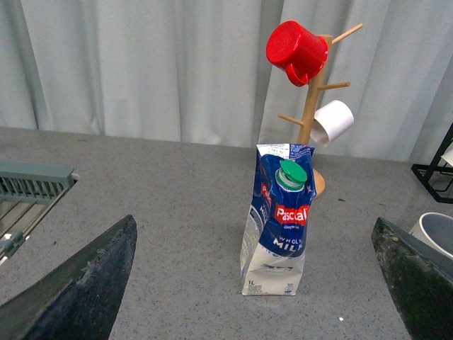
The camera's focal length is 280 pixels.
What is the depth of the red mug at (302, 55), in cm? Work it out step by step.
Real size ≈ 9.2 cm
Endpoints: (274, 29), (319, 71)
Size in the image = sqrt((319 - 274)^2 + (71 - 29)^2) = 62 px
Distance from the camera = focal length * real size / size in the image = 280 * 9.2 / 62 = 41.5 cm
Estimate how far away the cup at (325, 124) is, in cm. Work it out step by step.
Real size ≈ 8.7 cm
Endpoints: (311, 137), (347, 106)
Size in the image = sqrt((347 - 311)^2 + (137 - 106)^2) = 48 px
Distance from the camera = focal length * real size / size in the image = 280 * 8.7 / 48 = 50.8 cm
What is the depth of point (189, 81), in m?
0.66
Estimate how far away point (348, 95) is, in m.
0.63
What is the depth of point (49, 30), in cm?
59.9
